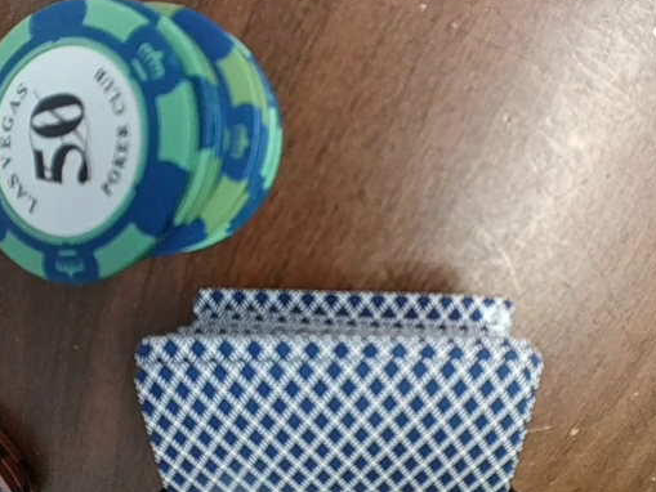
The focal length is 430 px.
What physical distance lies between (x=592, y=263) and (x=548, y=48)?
40 mm

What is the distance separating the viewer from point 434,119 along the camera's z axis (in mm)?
66

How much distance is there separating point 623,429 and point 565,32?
89mm

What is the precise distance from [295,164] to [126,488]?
0.085m

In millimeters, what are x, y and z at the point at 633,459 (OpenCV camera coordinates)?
(80, 55, 85)

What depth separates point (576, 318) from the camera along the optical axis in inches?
2.93

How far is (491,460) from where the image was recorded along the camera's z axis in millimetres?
60

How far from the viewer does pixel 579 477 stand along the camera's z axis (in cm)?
8.5

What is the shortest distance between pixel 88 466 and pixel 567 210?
11.8 centimetres

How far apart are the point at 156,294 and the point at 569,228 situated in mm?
75

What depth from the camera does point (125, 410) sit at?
0.079 metres

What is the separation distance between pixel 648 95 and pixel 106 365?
0.118 m

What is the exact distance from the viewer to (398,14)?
62 mm

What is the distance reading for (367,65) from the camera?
0.210 feet

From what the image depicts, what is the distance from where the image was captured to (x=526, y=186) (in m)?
0.068

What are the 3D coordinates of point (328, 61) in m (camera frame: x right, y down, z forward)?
(0.000, -0.029, 0.064)

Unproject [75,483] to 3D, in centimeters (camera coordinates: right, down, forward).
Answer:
(-6.5, 5.9, 8.6)

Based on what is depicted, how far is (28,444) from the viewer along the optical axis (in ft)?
0.273
